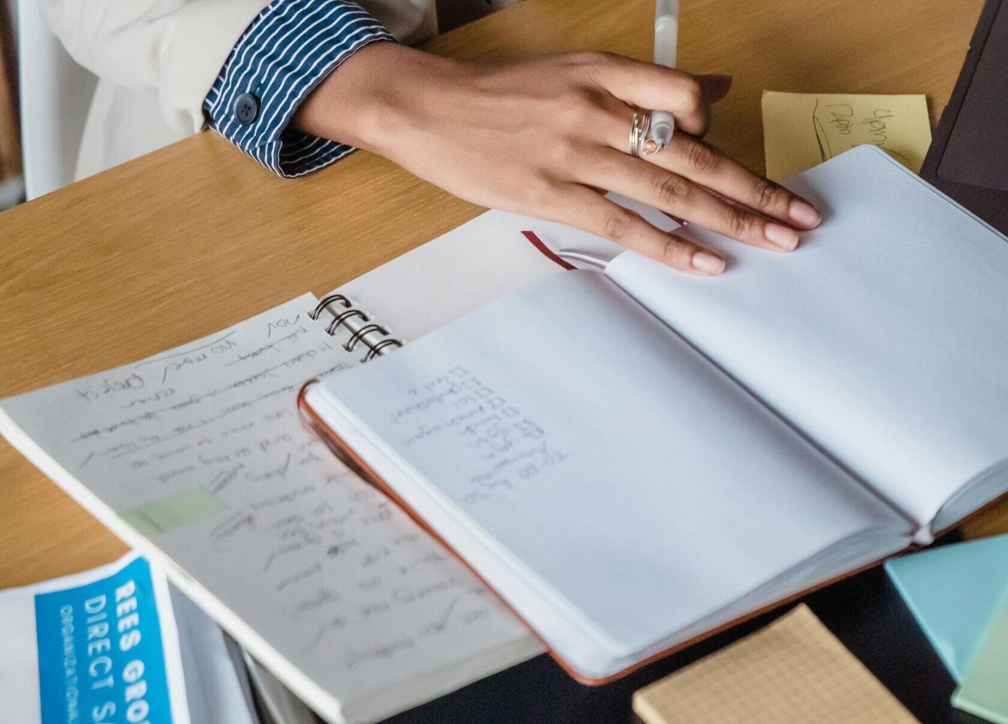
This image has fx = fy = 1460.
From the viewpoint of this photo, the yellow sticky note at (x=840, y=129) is 0.630 m away.
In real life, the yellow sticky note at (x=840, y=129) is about 0.072 m long.
